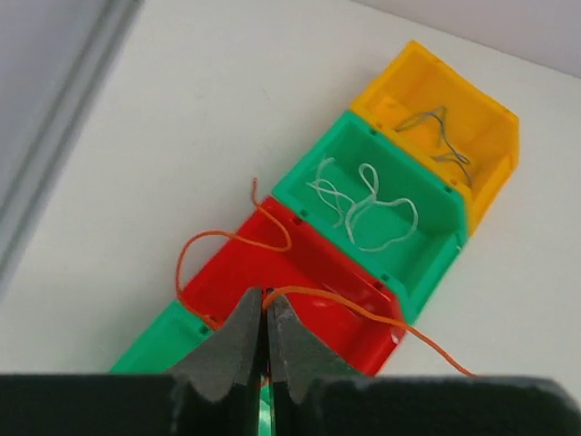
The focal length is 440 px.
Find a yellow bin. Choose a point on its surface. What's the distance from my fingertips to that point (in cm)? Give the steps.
Where the fingertips would meet: at (264, 296), depth ≈ 14.9 cm
Yellow bin: at (444, 121), depth ≈ 50.6 cm
Forward = object depth - fingertip depth = 50.6 - 14.9 = 35.7 cm
Right of the fingertips ≈ 20.4 cm
Down from the fingertips ≈ -16.0 cm
Distance = √(forward² + right² + down²) = √(35.7² + 20.4² + (-16.0)²) = 44.1 cm
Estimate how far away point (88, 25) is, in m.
0.51
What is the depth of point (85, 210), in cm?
44.3
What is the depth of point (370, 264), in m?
0.38
